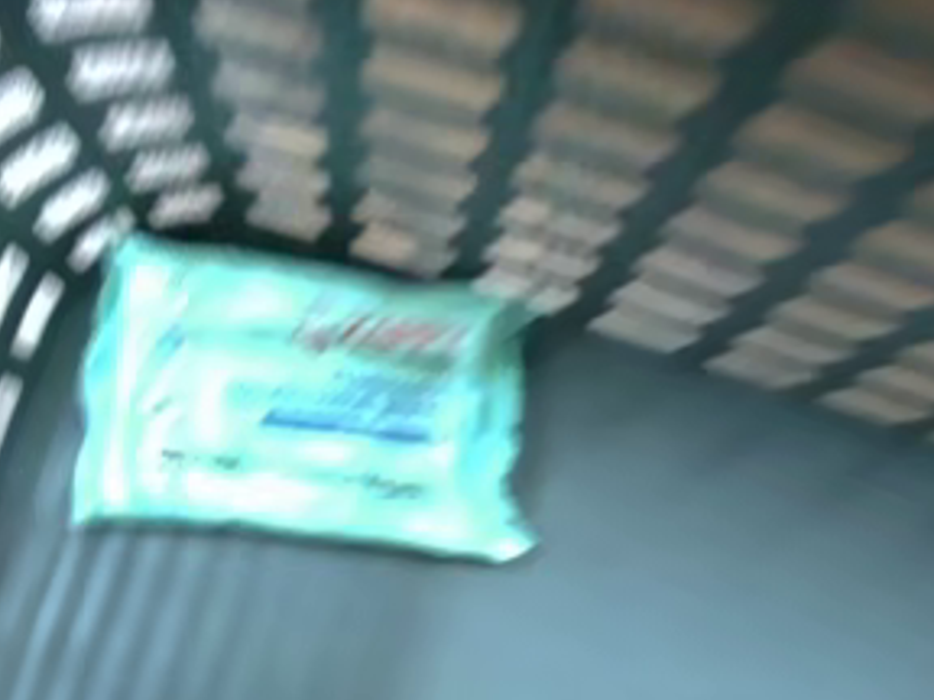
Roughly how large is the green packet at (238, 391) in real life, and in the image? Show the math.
Real size: about 12.1 cm
Opposite edges: (82, 378), (521, 416)
Size in pixels = sqrt((521 - 82)^2 + (416 - 378)^2) = 441 px
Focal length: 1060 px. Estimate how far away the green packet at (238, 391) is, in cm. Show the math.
Depth = focal length * real size / size in pixels = 1060 * 12.1 / 441 = 29.1 cm
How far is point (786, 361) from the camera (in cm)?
29.7
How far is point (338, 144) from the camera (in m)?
0.24
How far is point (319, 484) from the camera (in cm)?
28.8
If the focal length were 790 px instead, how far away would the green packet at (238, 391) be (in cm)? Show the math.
Depth = focal length * real size / size in pixels = 790 * 12.1 / 441 = 21.7 cm
